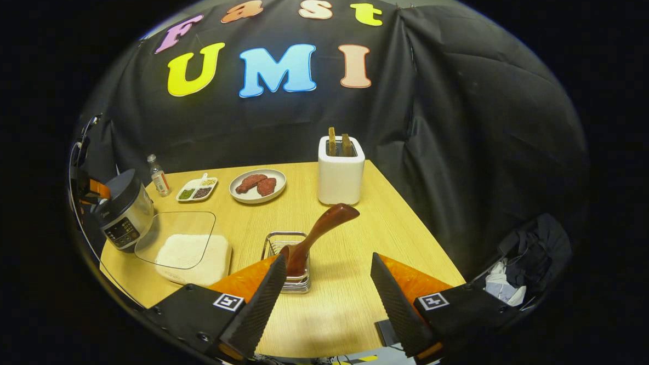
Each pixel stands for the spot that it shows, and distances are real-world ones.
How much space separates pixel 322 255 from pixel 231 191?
1.262 feet

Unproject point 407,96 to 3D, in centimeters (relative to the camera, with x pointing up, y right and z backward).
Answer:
(51.9, 43.3, -74.8)

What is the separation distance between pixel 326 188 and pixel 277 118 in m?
0.474

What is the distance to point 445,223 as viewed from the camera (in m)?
0.698

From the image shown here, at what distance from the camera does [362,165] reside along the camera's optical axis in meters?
0.435

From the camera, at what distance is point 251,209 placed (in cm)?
47.3

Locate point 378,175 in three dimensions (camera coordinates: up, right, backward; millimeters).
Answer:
(32, 205, -650)

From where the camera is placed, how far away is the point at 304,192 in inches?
21.83

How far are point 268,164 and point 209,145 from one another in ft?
1.037

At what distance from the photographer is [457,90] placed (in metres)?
0.516

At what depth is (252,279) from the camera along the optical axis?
92 mm

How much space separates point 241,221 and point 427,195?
805 millimetres

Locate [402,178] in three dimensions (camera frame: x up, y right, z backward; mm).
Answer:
(23, 424, -893)

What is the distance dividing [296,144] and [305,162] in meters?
0.112

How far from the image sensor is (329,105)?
74.6 centimetres

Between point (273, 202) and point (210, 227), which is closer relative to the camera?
point (210, 227)

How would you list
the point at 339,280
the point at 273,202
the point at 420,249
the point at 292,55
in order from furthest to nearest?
1. the point at 292,55
2. the point at 273,202
3. the point at 420,249
4. the point at 339,280

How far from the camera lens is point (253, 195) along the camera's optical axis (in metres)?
0.528

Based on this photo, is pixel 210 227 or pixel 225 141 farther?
pixel 225 141

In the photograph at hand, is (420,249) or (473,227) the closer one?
(420,249)

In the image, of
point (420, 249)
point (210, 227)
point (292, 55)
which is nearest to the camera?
point (420, 249)

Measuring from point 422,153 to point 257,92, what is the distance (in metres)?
0.837

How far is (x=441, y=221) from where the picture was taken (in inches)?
27.78
